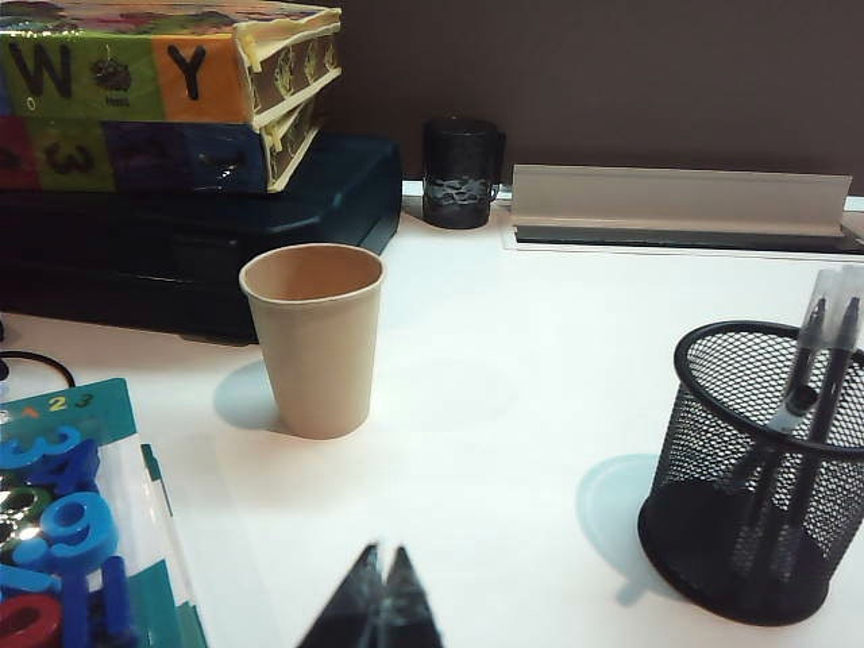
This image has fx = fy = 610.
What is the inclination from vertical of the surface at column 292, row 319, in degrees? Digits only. 8
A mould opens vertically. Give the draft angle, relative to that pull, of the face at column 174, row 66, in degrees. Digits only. 3
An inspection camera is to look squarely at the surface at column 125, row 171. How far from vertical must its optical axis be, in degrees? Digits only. 82
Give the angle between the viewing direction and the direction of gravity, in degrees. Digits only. 61
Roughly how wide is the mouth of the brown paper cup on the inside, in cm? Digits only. 6.7
